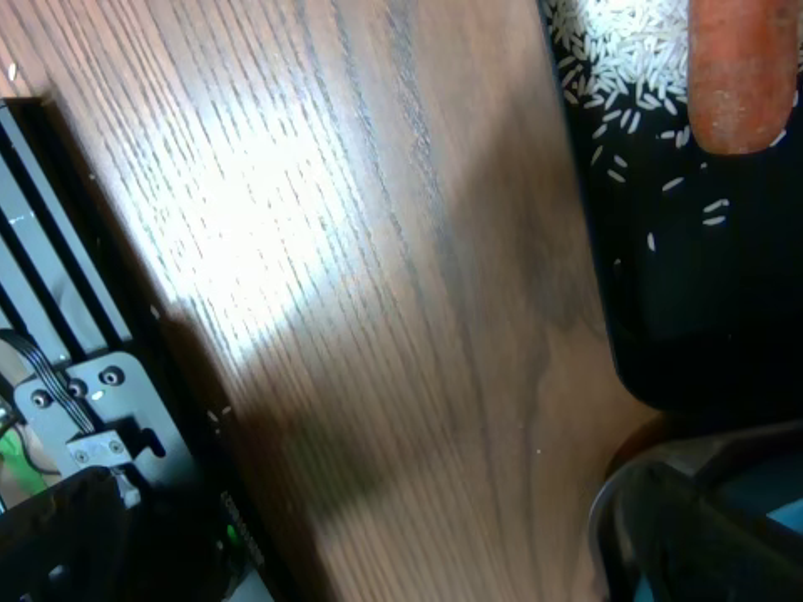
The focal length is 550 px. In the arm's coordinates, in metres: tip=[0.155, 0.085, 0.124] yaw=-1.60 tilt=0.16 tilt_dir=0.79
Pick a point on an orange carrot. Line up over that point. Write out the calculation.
Orange carrot: at (741, 30)
Spot straight below the gripper: (405, 270)
Gap right in the picture ≈ 0.097 m
Gap up in the picture ≈ 0.086 m
Picture right, in the arm's axes = (cos(yaw), sin(yaw)) = (cos(-1.60), sin(-1.60)) = (-0.029, -1.000)
Picture up, in the arm's axes = (-sin(yaw), cos(yaw)) = (1.000, -0.029)
Move = gap right × picture right + gap up × picture up = 0.097 × (-0.029, -1.000) + 0.086 × (1.000, -0.029) = (0.083, -0.099) m
New position = tip + move = (0.155, 0.085) + (0.083, -0.099) = (0.238, -0.014) m
Length of the move = √(0.083² + (-0.099)²) = 0.129 m
Lined up before the move (within 0.02 m)? 0.129 ≥ 0.02, so no
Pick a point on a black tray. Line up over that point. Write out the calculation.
Black tray: at (753, 323)
Spot straight below the gripper: (405, 270)
Gap right in the picture ≈ 0.135 m
Gap up in the picture ≈ -0.013 m
Picture right, in the arm's axes = (cos(yaw), sin(yaw)) = (cos(-1.60), sin(-1.60)) = (-0.029, -1.000)
Picture up, in the arm's axes = (-sin(yaw), cos(yaw)) = (1.000, -0.029)
Move = gap right × picture right + gap up × picture up = 0.135 × (-0.029, -1.000) + (-0.013) × (1.000, -0.029) = (-0.017, -0.135) m
New position = tip + move = (0.155, 0.085) + (-0.017, -0.135) = (0.138, -0.050) m
Length of the move = √((-0.017)² + (-0.135)²) = 0.136 m
Lined up before the move (within 0.02 m)? 0.136 ≥ 0.02, so no
